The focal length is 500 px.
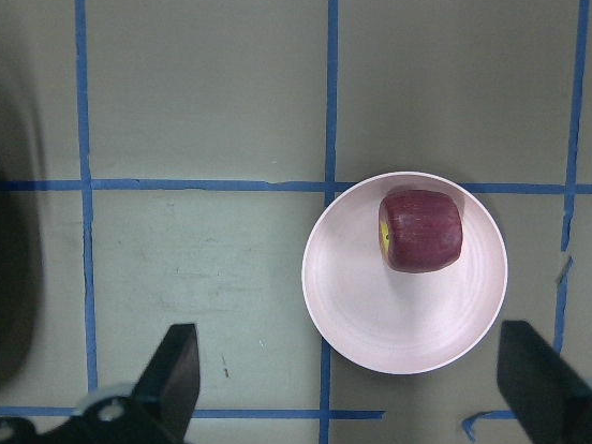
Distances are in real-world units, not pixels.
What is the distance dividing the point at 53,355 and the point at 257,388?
0.213 m

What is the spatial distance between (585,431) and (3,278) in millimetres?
547

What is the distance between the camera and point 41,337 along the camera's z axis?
52.1cm

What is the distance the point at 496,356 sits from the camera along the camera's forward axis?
530mm

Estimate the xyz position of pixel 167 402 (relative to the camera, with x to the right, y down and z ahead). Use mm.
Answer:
(-29, 42, 117)

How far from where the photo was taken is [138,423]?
0.098 metres

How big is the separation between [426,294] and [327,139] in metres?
0.185

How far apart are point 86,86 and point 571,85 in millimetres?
471

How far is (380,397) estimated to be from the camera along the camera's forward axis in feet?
1.719

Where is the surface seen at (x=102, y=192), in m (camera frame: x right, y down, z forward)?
(-0.191, -0.029, 0.501)

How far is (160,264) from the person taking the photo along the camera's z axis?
0.509 meters

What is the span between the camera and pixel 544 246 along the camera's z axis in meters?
0.501

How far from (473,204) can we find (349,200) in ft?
0.386

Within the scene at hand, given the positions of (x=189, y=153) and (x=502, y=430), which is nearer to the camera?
(x=189, y=153)

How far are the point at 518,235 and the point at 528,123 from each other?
0.111 metres

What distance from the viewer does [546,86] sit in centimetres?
48.0

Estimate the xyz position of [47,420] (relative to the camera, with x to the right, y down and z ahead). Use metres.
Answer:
(-0.259, 0.207, 0.533)

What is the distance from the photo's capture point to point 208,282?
0.511 meters

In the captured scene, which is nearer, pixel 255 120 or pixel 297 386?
pixel 255 120

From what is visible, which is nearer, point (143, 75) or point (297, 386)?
point (143, 75)

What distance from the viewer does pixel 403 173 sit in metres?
0.466
